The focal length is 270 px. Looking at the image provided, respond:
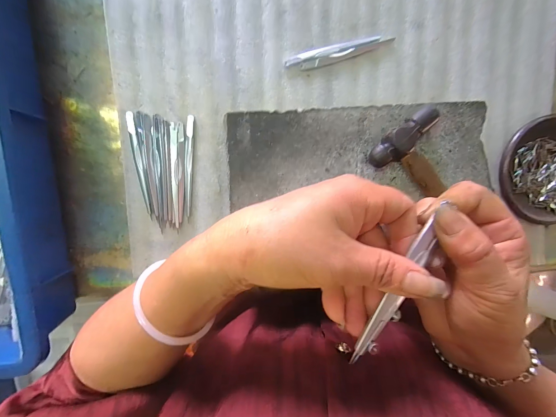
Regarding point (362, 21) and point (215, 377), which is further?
point (362, 21)

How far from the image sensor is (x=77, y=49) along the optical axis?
0.864 ft

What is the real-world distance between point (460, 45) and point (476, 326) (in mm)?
284

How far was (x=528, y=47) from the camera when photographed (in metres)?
0.29

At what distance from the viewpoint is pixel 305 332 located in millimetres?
247

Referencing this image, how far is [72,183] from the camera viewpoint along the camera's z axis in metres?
0.28

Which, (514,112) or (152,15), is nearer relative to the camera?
(152,15)

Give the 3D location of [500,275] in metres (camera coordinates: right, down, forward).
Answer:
(0.121, 0.036, 0.145)

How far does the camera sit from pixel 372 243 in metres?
0.17

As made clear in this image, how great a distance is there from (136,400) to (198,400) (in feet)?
0.15

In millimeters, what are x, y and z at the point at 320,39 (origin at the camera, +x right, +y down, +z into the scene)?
(44, -172, 273)

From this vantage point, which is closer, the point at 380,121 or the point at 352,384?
the point at 352,384

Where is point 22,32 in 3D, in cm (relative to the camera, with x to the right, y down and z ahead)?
(-22.8, -15.7, 23.9)

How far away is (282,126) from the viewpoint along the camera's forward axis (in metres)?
0.23

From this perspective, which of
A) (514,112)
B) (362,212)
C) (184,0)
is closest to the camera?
(362,212)

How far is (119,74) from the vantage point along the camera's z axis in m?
0.27

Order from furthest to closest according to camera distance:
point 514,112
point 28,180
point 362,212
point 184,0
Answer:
point 514,112 → point 184,0 → point 28,180 → point 362,212

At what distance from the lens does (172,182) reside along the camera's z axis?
0.906 feet

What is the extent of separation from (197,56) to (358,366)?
31.6 centimetres

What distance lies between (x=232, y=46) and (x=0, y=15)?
0.18 metres

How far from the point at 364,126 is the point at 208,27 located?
0.18 m

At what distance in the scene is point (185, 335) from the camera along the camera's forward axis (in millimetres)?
191

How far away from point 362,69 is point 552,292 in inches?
41.56
